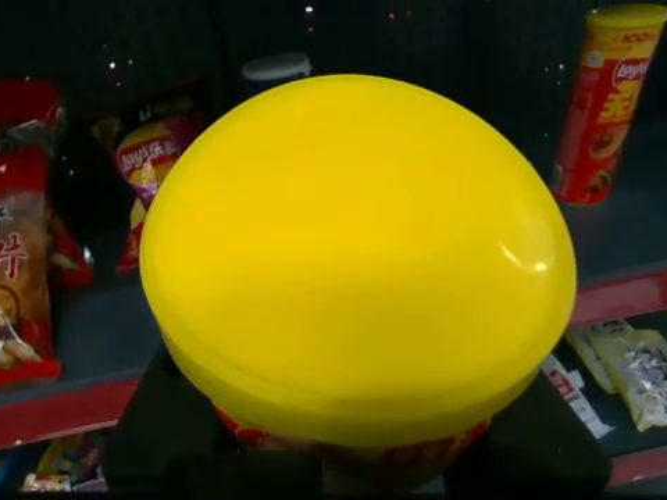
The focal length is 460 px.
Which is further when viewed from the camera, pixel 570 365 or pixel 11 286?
pixel 570 365

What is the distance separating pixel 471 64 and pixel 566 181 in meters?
0.197

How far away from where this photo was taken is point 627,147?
2.223ft

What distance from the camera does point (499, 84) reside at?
0.650m

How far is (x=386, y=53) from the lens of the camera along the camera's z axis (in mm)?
587

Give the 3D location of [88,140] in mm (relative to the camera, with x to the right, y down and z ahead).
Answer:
(-302, -135, 535)

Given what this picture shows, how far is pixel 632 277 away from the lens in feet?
1.477

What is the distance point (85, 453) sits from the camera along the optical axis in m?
0.736

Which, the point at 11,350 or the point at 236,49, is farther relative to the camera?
the point at 236,49

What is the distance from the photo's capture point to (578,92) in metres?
0.533

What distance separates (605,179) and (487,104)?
0.617ft

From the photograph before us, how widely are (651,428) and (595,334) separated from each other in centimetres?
17.4

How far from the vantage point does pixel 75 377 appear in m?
0.393

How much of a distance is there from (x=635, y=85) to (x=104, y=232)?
2.088 feet

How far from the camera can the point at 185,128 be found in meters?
0.523

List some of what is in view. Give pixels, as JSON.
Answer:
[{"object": "yellow lid", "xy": [356, 250]}]

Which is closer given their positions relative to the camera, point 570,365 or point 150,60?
point 150,60

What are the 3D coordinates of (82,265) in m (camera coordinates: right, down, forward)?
(-0.300, 0.019, 0.518)
